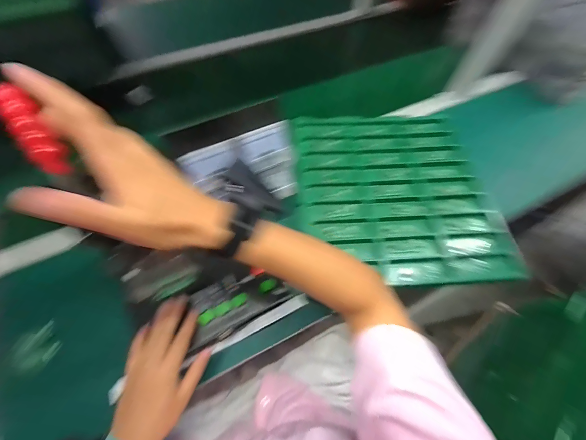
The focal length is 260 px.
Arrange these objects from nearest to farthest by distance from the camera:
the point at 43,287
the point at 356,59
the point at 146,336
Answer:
the point at 146,336
the point at 43,287
the point at 356,59

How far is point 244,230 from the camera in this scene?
23.0 centimetres

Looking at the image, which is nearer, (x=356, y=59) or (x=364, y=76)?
(x=364, y=76)

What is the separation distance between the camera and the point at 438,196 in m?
0.515

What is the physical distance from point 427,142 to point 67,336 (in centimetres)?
76.1

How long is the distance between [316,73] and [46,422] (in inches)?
51.01

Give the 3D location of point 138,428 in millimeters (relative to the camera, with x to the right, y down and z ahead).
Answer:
(-168, 227, 286)

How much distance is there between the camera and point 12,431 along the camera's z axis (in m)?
0.357

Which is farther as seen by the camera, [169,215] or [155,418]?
[155,418]

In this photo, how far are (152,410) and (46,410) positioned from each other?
230 mm

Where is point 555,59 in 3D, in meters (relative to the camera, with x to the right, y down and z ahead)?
(0.679, -0.413, 0.681)

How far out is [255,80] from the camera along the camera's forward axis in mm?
1105

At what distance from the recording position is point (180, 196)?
209mm

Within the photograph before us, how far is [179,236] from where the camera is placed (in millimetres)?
209

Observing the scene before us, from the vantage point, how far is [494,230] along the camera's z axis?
0.484 meters

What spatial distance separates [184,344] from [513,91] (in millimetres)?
880

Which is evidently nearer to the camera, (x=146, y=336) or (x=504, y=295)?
(x=146, y=336)

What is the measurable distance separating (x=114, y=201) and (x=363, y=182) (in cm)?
45.1

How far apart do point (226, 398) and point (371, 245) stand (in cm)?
39.5

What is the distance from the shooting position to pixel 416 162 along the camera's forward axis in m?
0.574

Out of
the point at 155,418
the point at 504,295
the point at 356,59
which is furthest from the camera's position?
the point at 356,59

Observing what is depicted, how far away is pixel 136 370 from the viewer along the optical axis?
30.8cm

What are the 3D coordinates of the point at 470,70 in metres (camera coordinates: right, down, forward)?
(0.432, -0.364, 0.642)
